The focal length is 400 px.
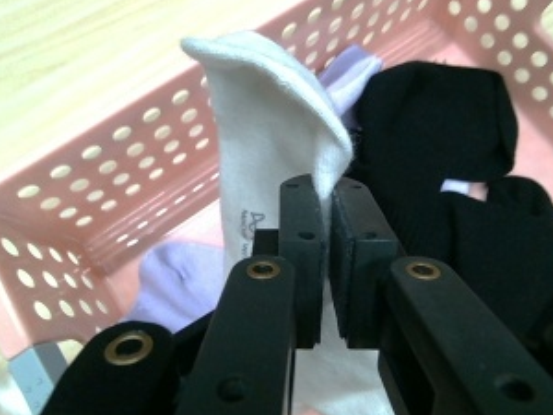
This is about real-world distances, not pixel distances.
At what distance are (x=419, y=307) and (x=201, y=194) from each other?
0.188m

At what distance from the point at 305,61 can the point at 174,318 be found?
0.158 m

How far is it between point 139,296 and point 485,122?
225 mm

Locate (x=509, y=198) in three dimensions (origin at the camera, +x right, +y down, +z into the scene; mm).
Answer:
(136, -5, 227)

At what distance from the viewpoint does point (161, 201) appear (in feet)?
0.778

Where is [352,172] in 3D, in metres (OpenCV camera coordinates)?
(0.041, -0.019, 0.213)

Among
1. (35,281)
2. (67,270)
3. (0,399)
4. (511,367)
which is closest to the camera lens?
(511,367)

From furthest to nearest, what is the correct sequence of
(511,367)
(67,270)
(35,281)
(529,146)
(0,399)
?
(529,146)
(0,399)
(67,270)
(35,281)
(511,367)

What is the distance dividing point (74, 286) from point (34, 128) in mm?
121

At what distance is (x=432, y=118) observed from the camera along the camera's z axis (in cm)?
23.8

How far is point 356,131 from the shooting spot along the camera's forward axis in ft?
0.745

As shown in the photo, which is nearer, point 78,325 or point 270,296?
point 270,296

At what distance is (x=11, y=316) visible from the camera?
0.145 meters

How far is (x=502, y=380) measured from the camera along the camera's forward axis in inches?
1.97

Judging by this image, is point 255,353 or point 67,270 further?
point 67,270

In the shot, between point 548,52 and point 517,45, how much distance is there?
0.019 meters

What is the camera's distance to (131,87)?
0.264 metres

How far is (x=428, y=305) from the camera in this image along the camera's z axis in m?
0.065

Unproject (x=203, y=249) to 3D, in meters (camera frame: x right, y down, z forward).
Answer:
(-0.041, 0.024, 0.228)

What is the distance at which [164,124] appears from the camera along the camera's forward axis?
7.57 inches

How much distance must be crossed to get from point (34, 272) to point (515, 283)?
8.91 inches

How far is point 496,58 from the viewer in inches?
9.51

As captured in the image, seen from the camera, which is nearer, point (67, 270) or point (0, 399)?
point (67, 270)
